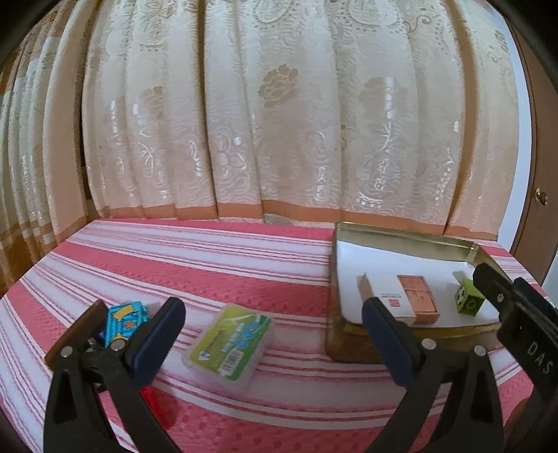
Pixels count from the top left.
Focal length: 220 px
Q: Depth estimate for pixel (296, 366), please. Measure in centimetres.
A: 15.9 centimetres
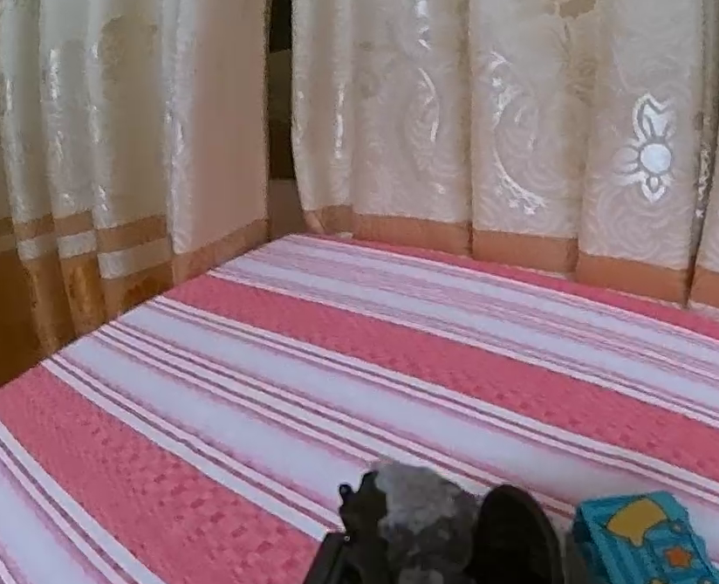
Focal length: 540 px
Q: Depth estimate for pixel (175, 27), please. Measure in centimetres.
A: 39.1 centimetres
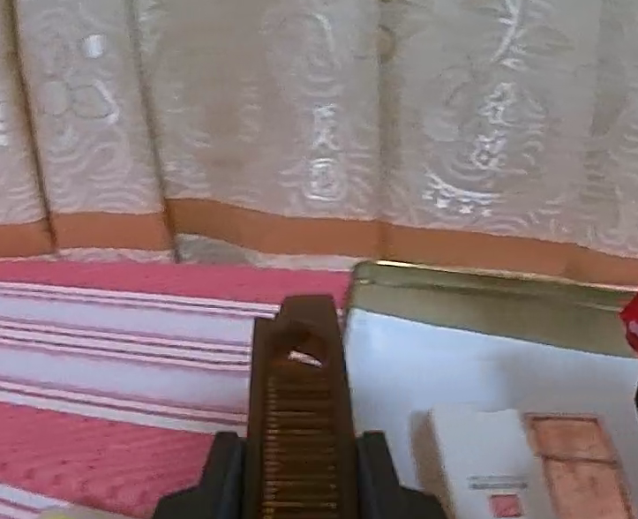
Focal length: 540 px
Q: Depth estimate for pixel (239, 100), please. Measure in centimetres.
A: 34.7 centimetres
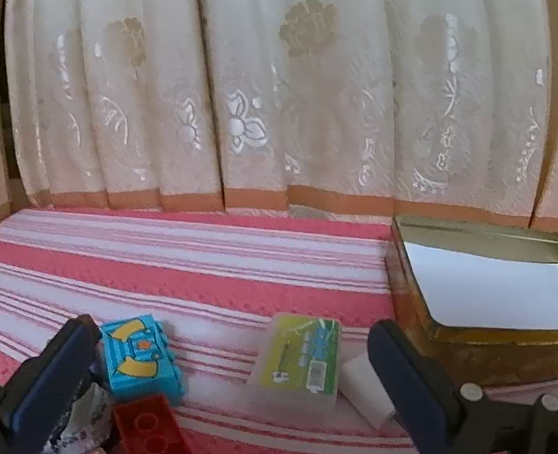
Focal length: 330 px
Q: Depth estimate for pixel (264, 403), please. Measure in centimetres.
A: 18.6 centimetres
